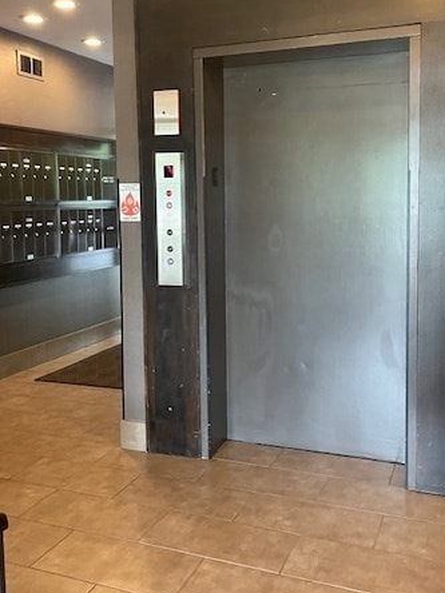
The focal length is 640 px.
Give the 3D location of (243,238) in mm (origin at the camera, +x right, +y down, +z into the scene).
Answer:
(119, -325, 3523)

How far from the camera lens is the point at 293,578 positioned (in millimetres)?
2393

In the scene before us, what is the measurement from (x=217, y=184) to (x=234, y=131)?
321 millimetres

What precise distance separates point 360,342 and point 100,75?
13.6 ft

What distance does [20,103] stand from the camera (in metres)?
5.07

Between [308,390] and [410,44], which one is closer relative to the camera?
[410,44]

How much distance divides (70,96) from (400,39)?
369 centimetres

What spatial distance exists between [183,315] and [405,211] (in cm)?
125

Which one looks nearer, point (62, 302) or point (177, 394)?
point (177, 394)

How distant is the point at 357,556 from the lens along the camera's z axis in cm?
253

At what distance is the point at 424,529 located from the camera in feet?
8.92

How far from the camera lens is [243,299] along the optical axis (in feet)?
11.7

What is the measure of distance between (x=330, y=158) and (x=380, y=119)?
0.31 meters

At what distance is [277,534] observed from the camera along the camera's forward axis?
2.69m

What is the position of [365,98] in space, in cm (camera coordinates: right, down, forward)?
(73, -101, 317)

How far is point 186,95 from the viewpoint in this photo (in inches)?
124

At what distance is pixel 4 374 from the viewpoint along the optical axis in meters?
5.02

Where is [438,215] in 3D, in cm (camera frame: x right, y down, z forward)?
(97, -36, 283)

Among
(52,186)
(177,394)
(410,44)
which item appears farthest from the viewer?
(52,186)

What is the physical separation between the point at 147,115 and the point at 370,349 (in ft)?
5.53

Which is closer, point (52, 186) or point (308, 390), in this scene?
point (308, 390)

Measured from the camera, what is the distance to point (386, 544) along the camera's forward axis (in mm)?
2613

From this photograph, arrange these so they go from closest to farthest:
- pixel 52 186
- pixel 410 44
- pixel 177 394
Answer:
1. pixel 410 44
2. pixel 177 394
3. pixel 52 186
